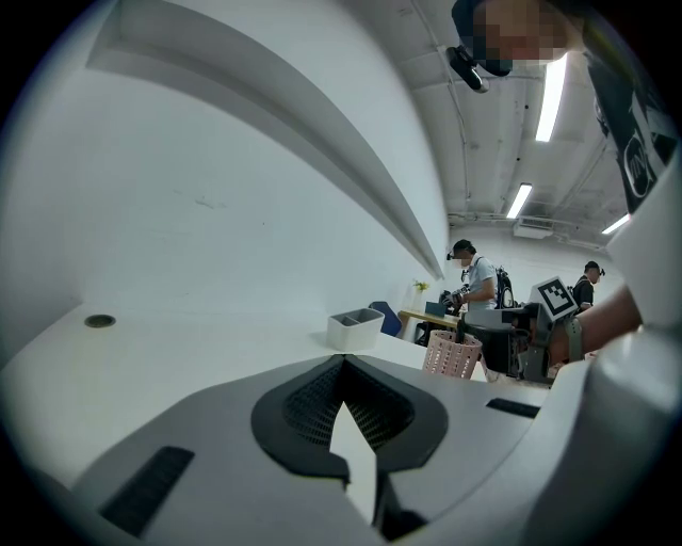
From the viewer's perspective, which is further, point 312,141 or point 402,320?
point 402,320

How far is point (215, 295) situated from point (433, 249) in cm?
225.5

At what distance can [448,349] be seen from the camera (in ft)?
0.671

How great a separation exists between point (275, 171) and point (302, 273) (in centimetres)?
38.0

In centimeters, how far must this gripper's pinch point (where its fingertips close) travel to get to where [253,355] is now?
26.0

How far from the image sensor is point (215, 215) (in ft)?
1.164

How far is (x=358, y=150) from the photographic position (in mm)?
623

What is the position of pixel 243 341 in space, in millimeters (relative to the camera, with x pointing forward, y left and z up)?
(301, 214, -152)

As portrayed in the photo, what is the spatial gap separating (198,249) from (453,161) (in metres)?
3.527

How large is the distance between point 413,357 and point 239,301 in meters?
0.520

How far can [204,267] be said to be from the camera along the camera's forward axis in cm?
34.8

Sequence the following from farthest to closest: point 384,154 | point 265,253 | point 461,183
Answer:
point 461,183 → point 384,154 → point 265,253

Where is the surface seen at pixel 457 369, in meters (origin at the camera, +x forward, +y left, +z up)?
(0.192, -0.177, -0.149)

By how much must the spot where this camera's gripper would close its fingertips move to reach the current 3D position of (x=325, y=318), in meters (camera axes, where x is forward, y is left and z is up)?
(0.504, 0.072, -0.129)

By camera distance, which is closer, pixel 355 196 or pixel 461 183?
pixel 355 196

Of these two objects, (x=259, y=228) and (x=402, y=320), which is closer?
(x=259, y=228)

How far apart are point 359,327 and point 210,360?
12.12 inches

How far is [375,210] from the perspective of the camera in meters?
1.001

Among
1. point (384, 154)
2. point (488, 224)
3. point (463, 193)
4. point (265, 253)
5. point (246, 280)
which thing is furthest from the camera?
point (488, 224)

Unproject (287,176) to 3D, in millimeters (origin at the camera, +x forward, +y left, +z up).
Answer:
(502, 193, 337)

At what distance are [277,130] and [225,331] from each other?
0.650 m

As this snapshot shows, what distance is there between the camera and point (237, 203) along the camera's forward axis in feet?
1.292

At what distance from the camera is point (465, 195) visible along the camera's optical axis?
2917 mm

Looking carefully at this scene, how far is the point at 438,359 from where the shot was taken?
0.214 meters

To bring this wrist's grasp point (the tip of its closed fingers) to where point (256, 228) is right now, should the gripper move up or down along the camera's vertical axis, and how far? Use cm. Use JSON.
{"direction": "up", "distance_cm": 18.6}

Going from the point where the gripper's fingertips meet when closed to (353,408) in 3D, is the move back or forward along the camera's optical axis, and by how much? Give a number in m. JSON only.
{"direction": "back", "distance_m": 0.021}

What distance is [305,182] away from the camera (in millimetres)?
565
